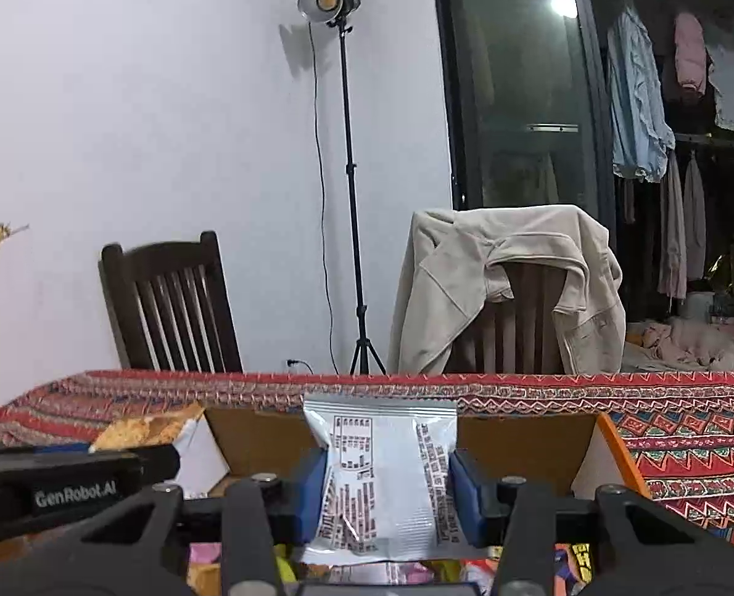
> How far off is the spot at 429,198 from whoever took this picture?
roughly 182.4 centimetres
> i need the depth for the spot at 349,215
roughly 180.4 centimetres
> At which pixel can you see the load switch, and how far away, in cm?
The camera can't see the load switch from here.
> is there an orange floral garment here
no
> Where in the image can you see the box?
518,448
